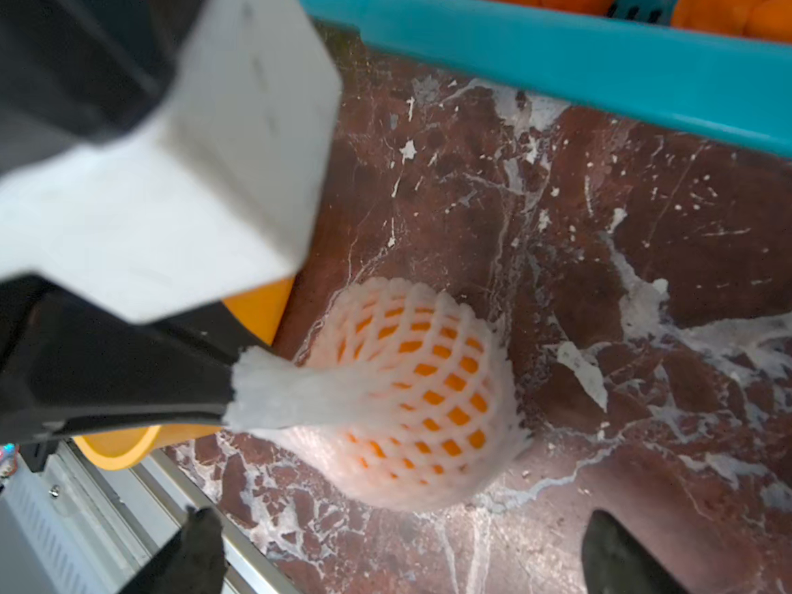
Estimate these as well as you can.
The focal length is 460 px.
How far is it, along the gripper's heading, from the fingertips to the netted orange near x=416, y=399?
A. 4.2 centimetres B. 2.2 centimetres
A
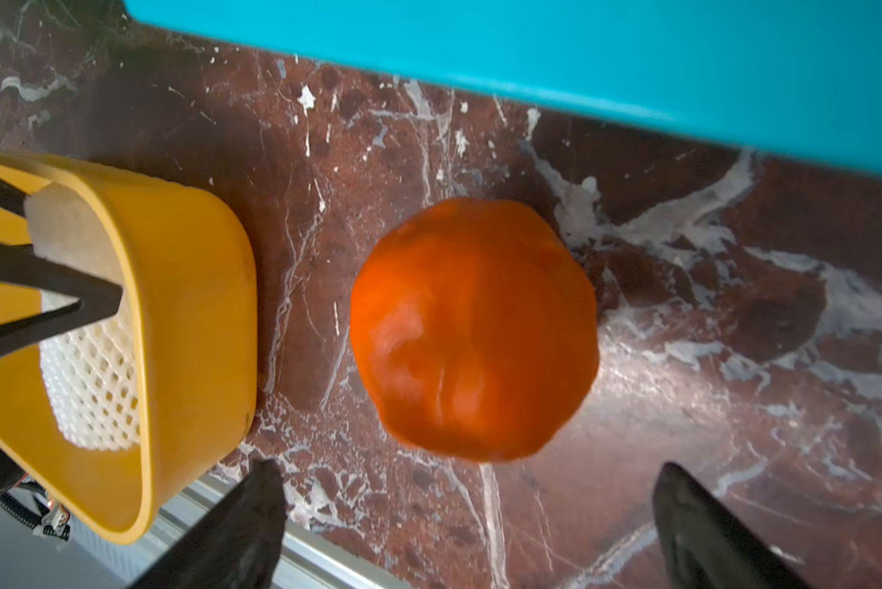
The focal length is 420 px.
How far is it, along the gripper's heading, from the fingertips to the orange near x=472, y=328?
1.7 centimetres
